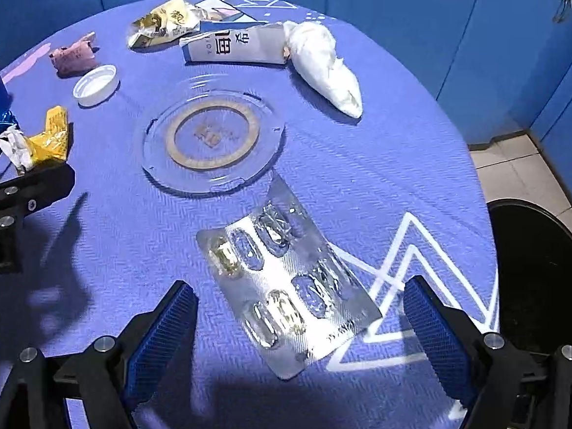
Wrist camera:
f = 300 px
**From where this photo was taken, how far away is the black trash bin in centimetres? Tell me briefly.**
Looks like 25.5 centimetres.

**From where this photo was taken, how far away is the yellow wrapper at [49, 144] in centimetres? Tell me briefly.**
Looks like 14.3 centimetres.

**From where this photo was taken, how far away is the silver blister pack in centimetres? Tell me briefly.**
Looks like 11.9 centimetres.

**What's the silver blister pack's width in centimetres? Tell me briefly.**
5.0 centimetres wide.

